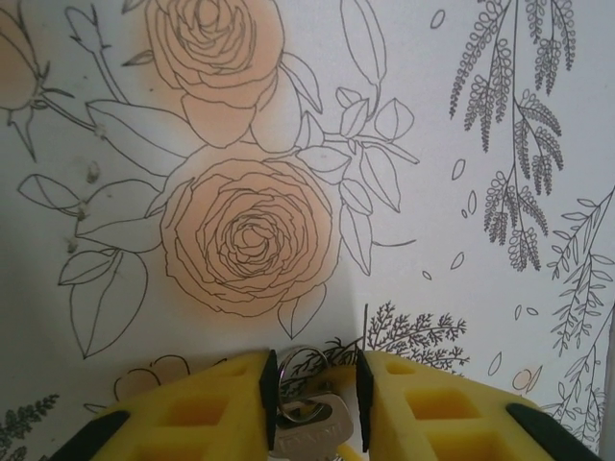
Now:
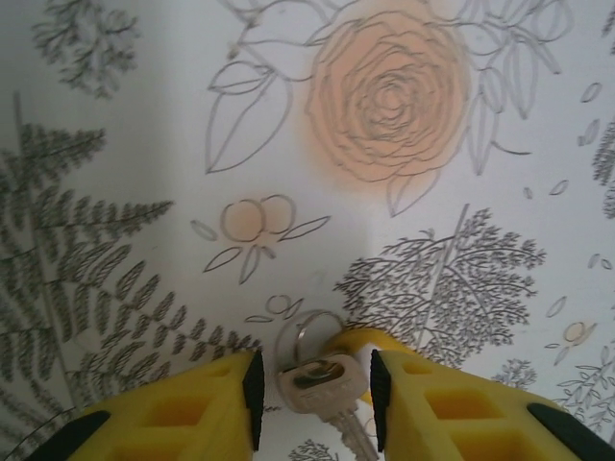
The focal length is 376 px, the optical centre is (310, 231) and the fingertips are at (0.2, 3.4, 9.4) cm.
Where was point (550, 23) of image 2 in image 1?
[393, 122]
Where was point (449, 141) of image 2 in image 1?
[325, 256]
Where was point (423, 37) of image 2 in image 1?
[264, 174]
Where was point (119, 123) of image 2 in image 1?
out of view
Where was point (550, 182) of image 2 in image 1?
[446, 259]
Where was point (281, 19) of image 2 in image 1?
[110, 203]
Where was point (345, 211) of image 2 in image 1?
[241, 349]
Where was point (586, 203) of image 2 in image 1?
[491, 264]
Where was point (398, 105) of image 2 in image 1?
[260, 240]
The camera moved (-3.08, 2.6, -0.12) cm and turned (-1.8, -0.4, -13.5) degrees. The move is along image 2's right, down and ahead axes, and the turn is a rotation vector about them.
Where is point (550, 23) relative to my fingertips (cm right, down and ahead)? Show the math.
Match in image 1: (393, 122)
Lens distortion: small
Corrected for the turn = (393, 122) rotated by (1.8, 0.4, 13.5) degrees = (421, 132)
Disparity in x = 421 - 550 = -129 px
Pixels from centre = 421 - 310 = 111 px
Depth = (focal length * move right - pixels from centre * move ahead) / disparity = (376 * (-3.08) - 111 * (-0.12)) / (-129) = (-1158.08 - (-13.32)) / (-129) = -1144.76 / (-129) = 8.9 cm
Right of the camera = (x - centre x) * depth / focal length = (550 - 310) * 8.9 / 376 = 5.7 cm
Down from the camera = (y - centre y) * depth / focal length = (23 - 231) * 8.9 / 376 = -4.9 cm
From the fingertips = (right, down, depth) - fingertips = (5.7, -4.9, 8.9) - (0.2, 3.4, 9.4) = (5.5, -8.3, -0.5) cm
Between the fingers? no
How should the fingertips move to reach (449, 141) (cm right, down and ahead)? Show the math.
Match in image 1: (325, 256)
Lens distortion: small
Corrected for the turn = (325, 256) rotated by (1.8, 0.4, 13.5) degrees = (323, 247)
Disparity in x = 323 - 449 = -126 px
Pixels from centre = 323 - 310 = 13 px
Depth = (focal length * move right - pixels from centre * move ahead) / disparity = (376 * (-3.08) - 13 * (-0.12)) / (-126) = (-1158.08 - (-1.56)) / (-126) = -1156.52 / (-126) = 9.2 cm
Right of the camera = (x - centre x) * depth / focal length = (449 - 310) * 9.2 / 376 = 3.4 cm
Down from the camera = (y - centre y) * depth / focal length = (141 - 231) * 9.2 / 376 = -2.2 cm
From the fingertips = (right, down, depth) - fingertips = (3.4, -2.2, 9.2) - (0.2, 3.4, 9.4) = (3.2, -5.6, -0.2) cm
Between the fingers? no
